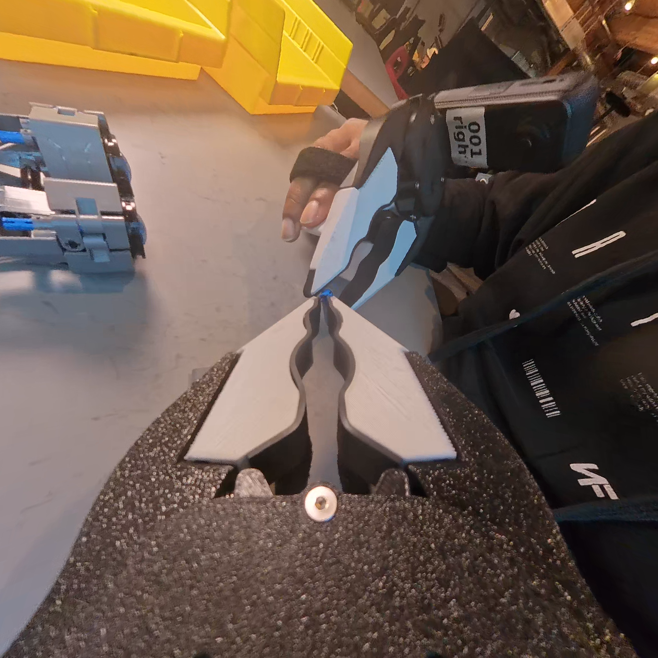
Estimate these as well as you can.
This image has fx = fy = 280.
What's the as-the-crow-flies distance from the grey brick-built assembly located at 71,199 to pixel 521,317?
30.1 centimetres
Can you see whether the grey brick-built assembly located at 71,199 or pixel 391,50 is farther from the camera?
Pixel 391,50
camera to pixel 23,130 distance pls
13.2 centimetres
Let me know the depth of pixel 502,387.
23.5 centimetres
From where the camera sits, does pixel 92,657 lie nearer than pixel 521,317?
Yes
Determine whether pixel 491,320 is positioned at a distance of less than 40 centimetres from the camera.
Yes
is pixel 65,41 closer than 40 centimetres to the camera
Yes
